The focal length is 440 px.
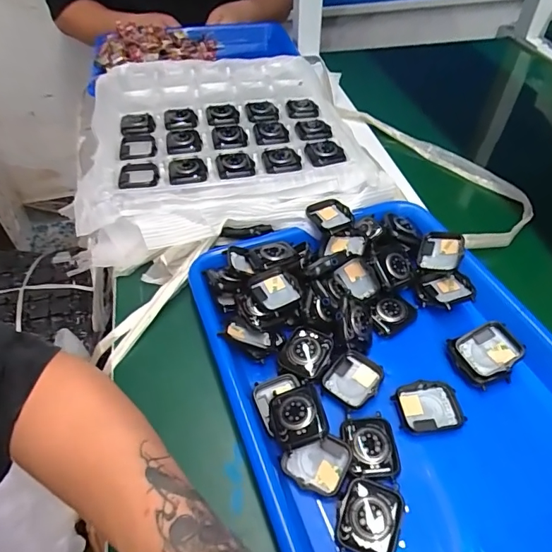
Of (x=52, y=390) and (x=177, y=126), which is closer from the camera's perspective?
(x=52, y=390)

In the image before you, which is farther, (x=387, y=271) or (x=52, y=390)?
(x=387, y=271)

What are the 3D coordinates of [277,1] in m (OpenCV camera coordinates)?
(0.003, -0.643, 1.036)

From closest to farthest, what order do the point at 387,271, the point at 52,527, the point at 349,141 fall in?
1. the point at 387,271
2. the point at 349,141
3. the point at 52,527

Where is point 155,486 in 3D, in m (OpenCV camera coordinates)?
(-0.063, 0.110, 0.229)

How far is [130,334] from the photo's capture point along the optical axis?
38.2cm

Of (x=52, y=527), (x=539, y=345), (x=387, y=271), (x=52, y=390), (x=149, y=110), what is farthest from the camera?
(x=52, y=527)

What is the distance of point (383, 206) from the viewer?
456 mm

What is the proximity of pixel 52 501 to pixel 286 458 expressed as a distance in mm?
668

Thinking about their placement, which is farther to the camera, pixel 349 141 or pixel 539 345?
pixel 349 141

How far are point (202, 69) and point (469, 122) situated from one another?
642mm

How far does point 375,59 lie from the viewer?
2.906ft

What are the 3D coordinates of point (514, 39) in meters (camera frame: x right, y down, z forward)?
(0.446, -0.442, 0.831)

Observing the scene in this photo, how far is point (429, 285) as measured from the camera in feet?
1.317

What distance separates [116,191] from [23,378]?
0.664 feet

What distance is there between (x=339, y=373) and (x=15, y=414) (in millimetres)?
228

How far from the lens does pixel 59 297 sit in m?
1.092

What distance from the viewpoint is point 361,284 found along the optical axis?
396mm

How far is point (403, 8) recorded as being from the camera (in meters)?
1.322

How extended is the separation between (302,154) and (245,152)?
6.2cm

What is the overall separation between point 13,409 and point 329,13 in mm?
1327

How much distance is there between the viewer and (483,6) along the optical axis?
4.473 ft

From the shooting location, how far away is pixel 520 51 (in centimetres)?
82.3
